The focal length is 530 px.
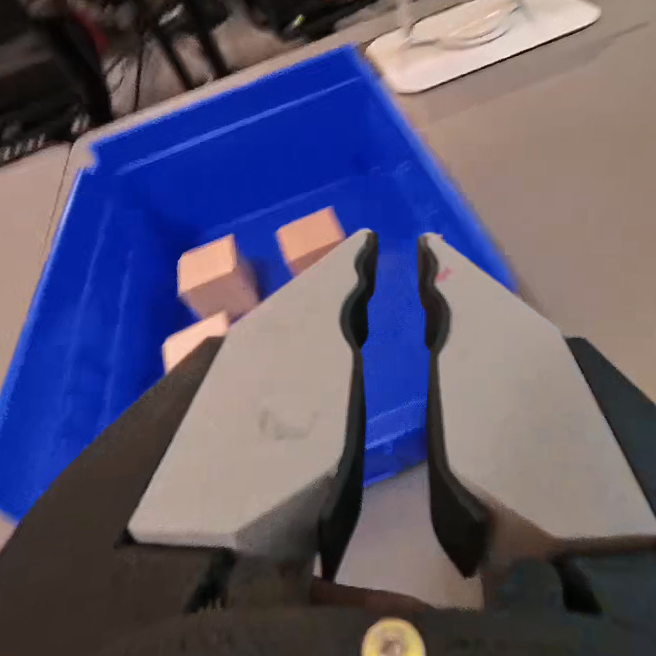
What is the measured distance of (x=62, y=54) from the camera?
1.920 meters

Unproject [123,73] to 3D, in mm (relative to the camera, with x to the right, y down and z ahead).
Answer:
(-1124, -1474, 3095)

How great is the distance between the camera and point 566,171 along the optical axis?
1.184 feet

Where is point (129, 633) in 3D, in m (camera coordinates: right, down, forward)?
(-0.019, 0.031, 0.061)

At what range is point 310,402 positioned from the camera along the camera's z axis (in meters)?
0.084

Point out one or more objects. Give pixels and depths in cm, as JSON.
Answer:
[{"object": "blue bin", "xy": [123, 269], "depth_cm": 37.4}]

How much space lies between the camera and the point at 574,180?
352 millimetres

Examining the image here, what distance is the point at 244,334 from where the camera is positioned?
99 mm

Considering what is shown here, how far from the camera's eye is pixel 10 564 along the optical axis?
0.069 meters

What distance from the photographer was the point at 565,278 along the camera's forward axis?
30.5 centimetres

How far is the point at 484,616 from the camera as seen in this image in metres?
0.054
